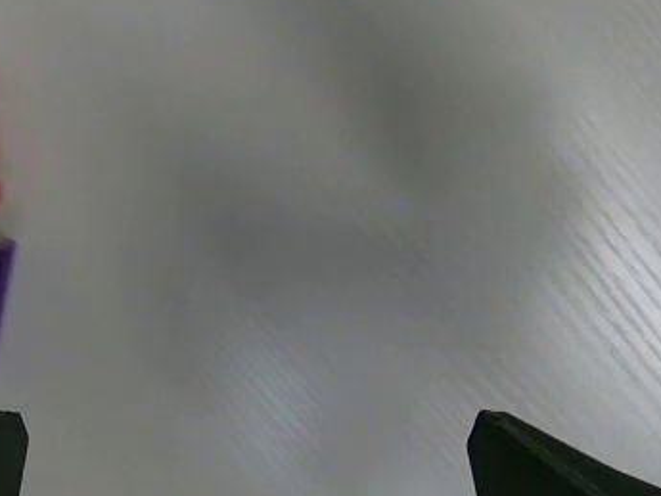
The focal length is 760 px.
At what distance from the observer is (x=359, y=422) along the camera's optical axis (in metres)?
0.286

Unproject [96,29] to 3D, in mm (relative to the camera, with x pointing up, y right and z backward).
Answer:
(83, -89, -287)

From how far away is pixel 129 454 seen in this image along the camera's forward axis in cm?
30.7

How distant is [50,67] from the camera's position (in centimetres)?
29.2

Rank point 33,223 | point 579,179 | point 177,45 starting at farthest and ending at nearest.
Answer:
point 33,223 > point 177,45 > point 579,179

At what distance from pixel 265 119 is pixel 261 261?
52 millimetres

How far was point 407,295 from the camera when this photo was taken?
277 millimetres

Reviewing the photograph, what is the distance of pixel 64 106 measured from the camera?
29.3cm

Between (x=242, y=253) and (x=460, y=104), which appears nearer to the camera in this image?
(x=460, y=104)

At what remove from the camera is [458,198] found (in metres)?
0.270

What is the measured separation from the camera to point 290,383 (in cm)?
29.0

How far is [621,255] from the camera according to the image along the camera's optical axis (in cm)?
26.2

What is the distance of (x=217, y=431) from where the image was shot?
11.73 inches

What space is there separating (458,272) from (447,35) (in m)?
0.080

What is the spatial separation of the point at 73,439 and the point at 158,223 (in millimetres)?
104

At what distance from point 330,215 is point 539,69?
0.277 feet

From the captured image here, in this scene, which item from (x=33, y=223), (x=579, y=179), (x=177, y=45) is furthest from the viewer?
(x=33, y=223)

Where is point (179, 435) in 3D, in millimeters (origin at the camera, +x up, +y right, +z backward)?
(-77, -62, -302)

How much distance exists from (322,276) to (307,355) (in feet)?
0.102

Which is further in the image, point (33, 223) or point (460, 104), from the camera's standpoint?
point (33, 223)

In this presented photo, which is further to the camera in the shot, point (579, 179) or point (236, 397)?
point (236, 397)

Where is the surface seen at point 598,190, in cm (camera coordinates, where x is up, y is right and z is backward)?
(1.8, 8.8, -26.1)

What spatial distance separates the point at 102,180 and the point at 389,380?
136 millimetres
